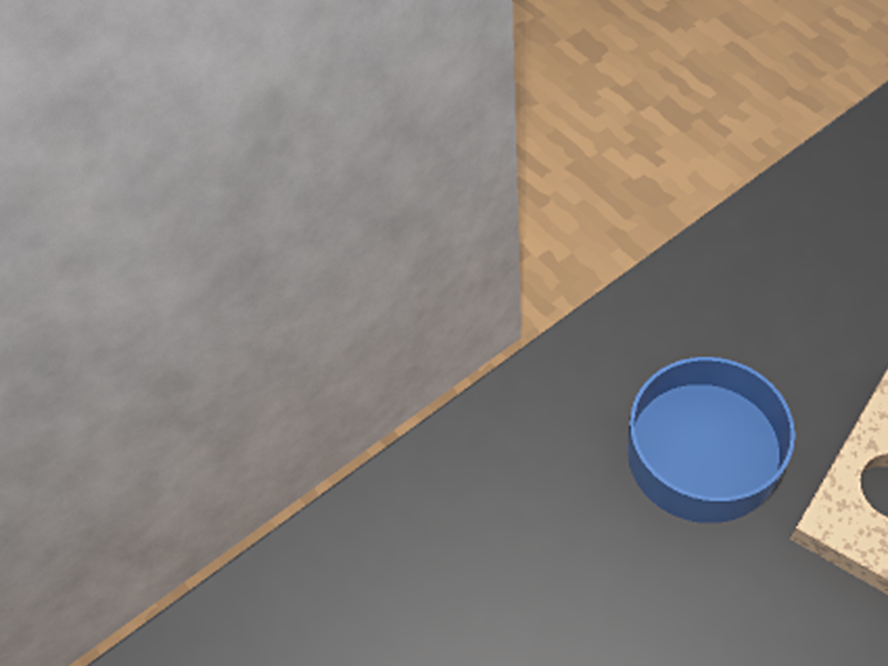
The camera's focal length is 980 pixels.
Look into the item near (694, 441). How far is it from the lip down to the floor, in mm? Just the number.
17
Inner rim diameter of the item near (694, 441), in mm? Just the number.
55
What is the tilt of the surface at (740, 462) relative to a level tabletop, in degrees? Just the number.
0
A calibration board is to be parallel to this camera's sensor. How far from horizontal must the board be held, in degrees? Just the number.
34
